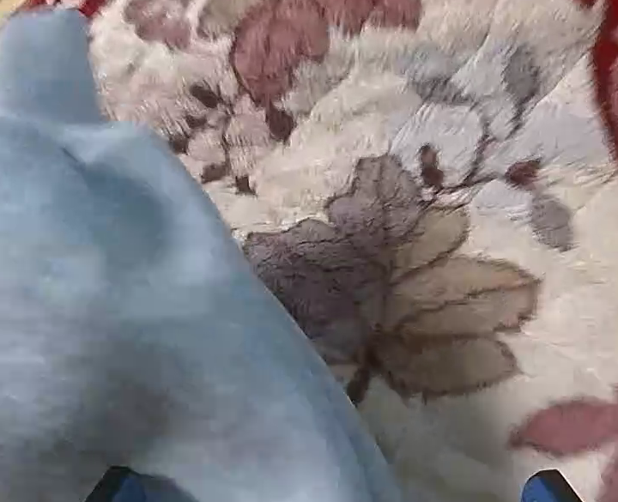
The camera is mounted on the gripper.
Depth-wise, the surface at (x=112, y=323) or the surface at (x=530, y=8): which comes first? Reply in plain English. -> Of the surface at (x=112, y=323) and the surface at (x=530, y=8), the shallower in depth is the surface at (x=112, y=323).
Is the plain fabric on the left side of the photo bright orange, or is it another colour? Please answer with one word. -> Blue
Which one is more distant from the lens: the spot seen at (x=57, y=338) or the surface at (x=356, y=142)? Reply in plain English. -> Of the spot seen at (x=57, y=338) and the surface at (x=356, y=142), the one farther from the camera is the surface at (x=356, y=142).
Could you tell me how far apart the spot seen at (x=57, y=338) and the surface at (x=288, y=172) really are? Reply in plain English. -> The actual distance between the spot seen at (x=57, y=338) and the surface at (x=288, y=172) is close to 7.0 in.
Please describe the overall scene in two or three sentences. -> A plain, light blue-grey piece of fabric lies over the left part of a soft, plush textile. The textile is cream with a floral pattern in muted pink, brown, grey and red. The dark and blue tips of a gripper are visible along the bottom edge of the view.
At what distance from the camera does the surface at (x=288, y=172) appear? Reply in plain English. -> Along the camera's viewing axis, the surface at (x=288, y=172) is 10.8 in out.
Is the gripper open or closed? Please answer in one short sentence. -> The gripper is open.
